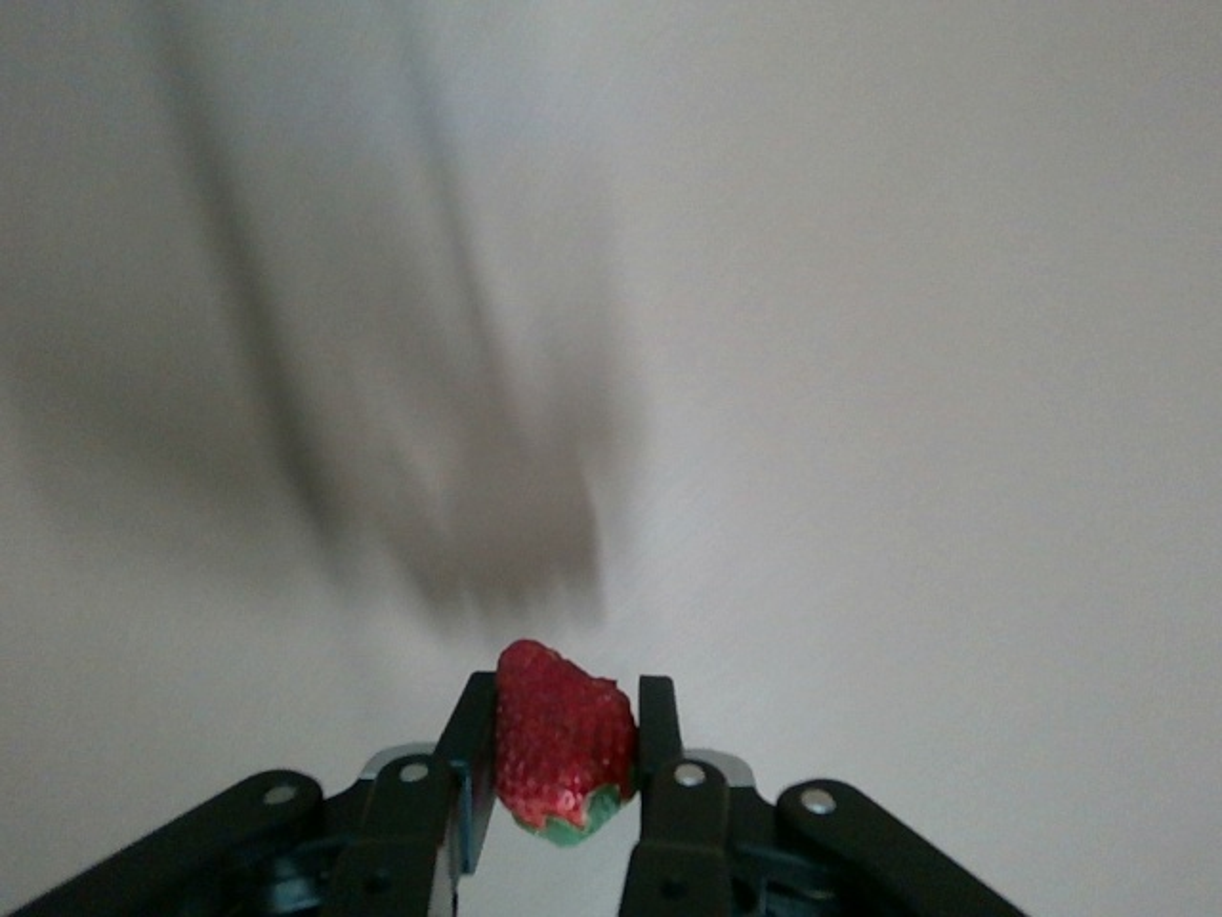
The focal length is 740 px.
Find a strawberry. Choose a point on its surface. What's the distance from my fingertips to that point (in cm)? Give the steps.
Where the fingertips would meet: at (570, 746), depth ≈ 16.4 cm
Strawberry: at (566, 726), depth ≈ 13.1 cm
Forward = object depth − fingertip depth = 13.1 − 16.4 = -3.3 cm
Right of the fingertips ≈ 0.1 cm
Down from the fingertips ≈ -1.6 cm
Straight-line distance = √(forward² + right² + down²) = √((-3.3)² + 0.1² + (-1.6)²) = 3.7 cm
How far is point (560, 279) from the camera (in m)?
0.17
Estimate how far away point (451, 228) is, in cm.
16.4
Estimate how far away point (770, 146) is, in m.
0.17
